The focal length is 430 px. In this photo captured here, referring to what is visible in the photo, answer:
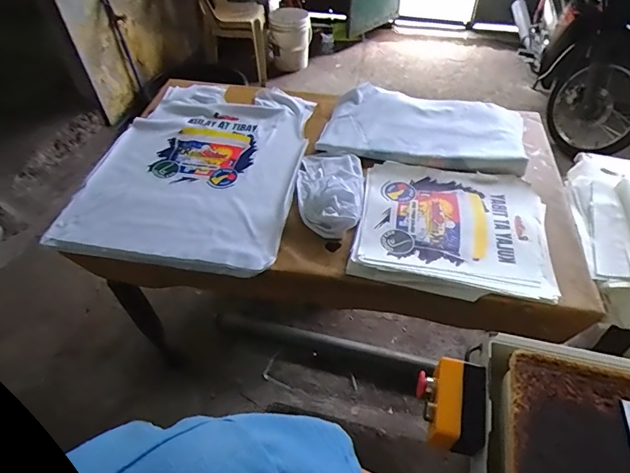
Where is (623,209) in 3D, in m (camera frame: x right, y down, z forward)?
(0.713, -0.062, 1.002)

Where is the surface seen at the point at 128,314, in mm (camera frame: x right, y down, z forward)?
(-785, 328, 1821)

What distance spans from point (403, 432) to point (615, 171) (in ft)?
3.198

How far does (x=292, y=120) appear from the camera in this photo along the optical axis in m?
1.294

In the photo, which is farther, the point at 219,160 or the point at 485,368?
the point at 219,160

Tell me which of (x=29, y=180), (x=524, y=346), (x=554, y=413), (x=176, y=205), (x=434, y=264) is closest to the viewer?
(x=554, y=413)

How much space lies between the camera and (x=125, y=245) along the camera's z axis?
0.981 m

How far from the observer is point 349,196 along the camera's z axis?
1.023m

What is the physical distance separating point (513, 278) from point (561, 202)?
311 mm

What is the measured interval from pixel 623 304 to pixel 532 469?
0.534 meters

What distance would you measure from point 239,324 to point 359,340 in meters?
0.484

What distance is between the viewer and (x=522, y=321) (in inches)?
34.92

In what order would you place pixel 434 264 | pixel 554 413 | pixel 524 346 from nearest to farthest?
pixel 554 413, pixel 524 346, pixel 434 264

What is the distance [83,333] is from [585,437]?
181.5 cm

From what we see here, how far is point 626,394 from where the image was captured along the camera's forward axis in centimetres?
55.4

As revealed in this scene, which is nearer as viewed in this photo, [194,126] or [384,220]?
[384,220]

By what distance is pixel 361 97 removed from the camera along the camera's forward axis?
1.302 m

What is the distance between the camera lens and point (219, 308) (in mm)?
1767

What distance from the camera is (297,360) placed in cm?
160.9

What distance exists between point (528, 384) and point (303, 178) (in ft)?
2.332

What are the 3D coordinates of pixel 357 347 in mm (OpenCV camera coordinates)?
(156, 406, 1590)

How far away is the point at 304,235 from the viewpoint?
1.014 metres

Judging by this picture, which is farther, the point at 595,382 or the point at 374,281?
the point at 374,281
